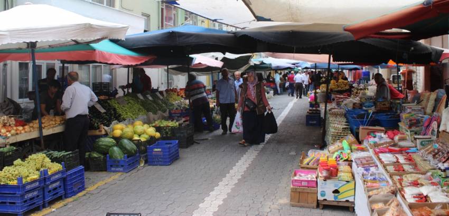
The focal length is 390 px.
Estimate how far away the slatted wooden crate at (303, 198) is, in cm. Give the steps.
Opposite edges: (289, 197), (317, 197)
True span ≈ 38.0 cm
Span in the image = 317 - 289 = 28 px
Distance = focal length × true span / span in the image = 390 × 38.0 / 28 = 529.3 cm
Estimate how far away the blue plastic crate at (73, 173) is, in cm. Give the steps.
Opposite edges: (65, 172), (84, 172)
True span ≈ 29.0 cm
Span in the image = 84 - 65 = 19 px
Distance = focal length × true span / span in the image = 390 × 29.0 / 19 = 595.3 cm
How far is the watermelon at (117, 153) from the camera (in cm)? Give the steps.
Opposite edges: (108, 153), (124, 153)
True span ≈ 30.2 cm
Span in the image = 124 - 108 = 16 px
Distance = focal length × true span / span in the image = 390 × 30.2 / 16 = 736.1 cm
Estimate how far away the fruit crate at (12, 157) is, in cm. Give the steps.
Opposite edges: (0, 159), (21, 153)
True span ≈ 34.1 cm
Span in the image = √((21 - 0)² + (159 - 153)²) = 22 px
Distance = focal length × true span / span in the image = 390 × 34.1 / 22 = 604.5 cm
